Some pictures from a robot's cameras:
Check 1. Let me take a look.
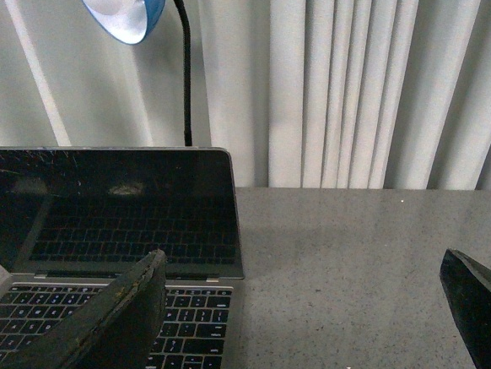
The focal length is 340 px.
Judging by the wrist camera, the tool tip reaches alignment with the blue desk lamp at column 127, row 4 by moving up.
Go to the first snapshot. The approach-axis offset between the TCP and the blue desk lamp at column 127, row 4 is 33.2 cm.
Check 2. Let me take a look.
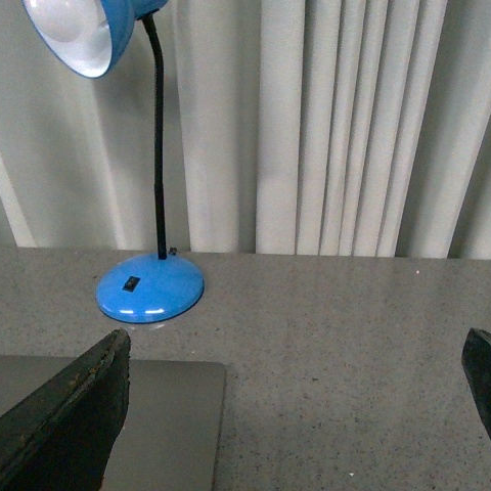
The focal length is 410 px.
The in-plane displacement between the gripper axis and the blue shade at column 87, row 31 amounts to 16.0 cm to the left and 5.9 cm up.
